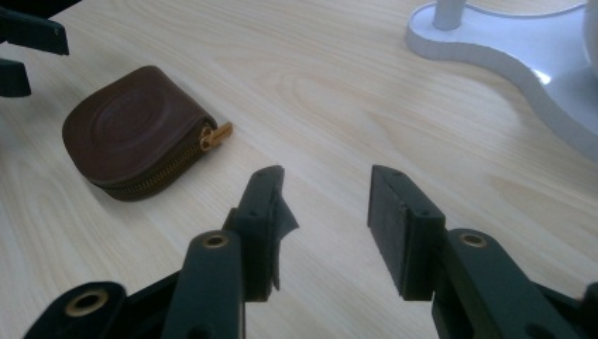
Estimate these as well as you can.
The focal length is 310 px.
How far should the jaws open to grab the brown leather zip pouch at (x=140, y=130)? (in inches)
3.2 inches.

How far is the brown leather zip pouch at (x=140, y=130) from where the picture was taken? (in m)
0.200 metres.

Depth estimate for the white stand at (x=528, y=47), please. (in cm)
20.4 centimetres.

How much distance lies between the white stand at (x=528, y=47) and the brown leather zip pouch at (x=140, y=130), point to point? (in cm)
26.4 centimetres.

